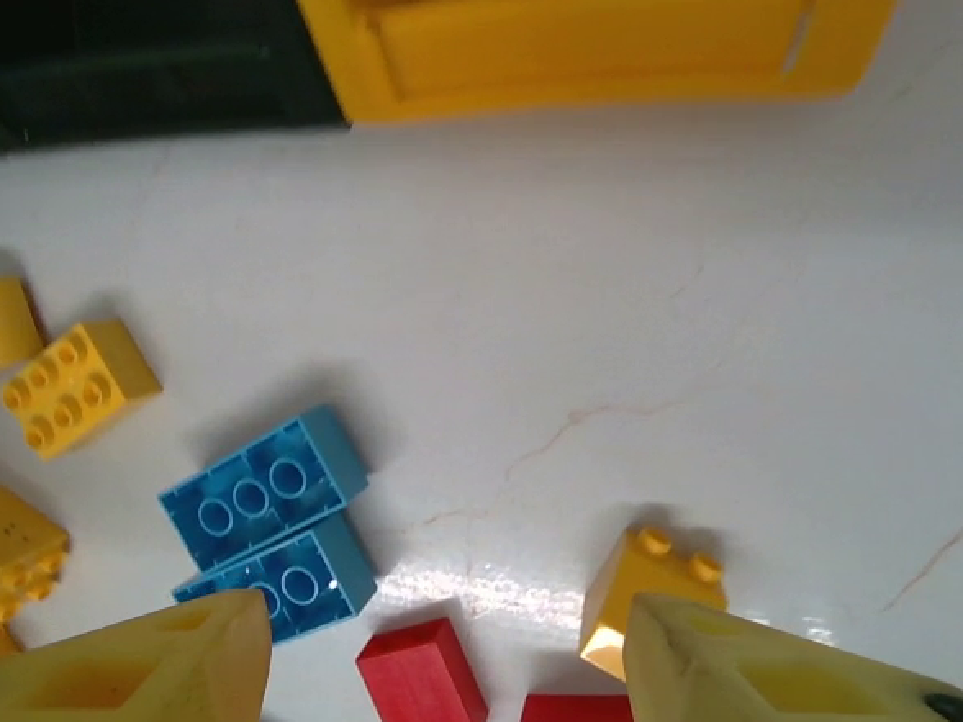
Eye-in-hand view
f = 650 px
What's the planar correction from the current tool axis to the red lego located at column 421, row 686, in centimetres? The in-plane displacement from the gripper axis to the red lego located at column 421, row 686 amounts to 0.8 centimetres to the left and 11.0 centimetres down.
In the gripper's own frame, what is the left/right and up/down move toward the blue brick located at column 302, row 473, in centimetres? Go 4.7 centimetres to the left and 4.6 centimetres down.
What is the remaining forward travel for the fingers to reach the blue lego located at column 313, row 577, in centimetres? 8.8 centimetres in the pointing direction.
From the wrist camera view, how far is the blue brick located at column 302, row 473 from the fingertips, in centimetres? 12.6 centimetres.
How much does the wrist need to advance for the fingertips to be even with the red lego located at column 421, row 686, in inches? Roughly 3.0 inches ahead of the tips.
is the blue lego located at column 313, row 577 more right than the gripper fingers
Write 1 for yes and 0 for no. 0
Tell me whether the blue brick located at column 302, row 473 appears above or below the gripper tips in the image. In the image, the blue brick located at column 302, row 473 is above the gripper tips.
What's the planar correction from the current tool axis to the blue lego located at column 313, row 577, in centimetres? The in-plane displacement from the gripper axis to the blue lego located at column 313, row 577 amounts to 4.2 centimetres to the left and 7.3 centimetres down.
